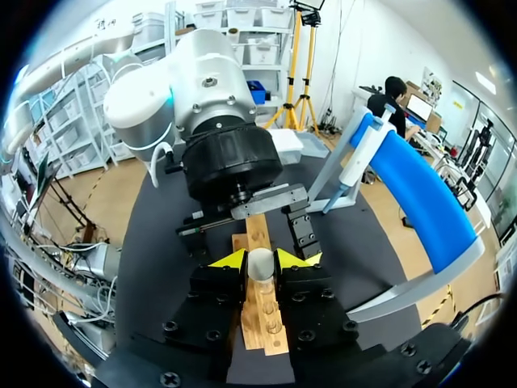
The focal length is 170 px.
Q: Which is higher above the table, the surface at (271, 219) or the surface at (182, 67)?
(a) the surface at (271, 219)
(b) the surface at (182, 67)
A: (b)
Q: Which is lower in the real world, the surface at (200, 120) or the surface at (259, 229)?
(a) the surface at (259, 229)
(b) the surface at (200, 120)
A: (a)
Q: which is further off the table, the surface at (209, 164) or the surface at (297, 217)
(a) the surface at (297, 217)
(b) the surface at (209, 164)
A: (b)
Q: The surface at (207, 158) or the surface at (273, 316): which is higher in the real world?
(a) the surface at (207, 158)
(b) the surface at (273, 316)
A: (a)
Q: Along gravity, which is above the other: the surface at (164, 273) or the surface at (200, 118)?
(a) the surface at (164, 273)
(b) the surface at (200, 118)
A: (b)
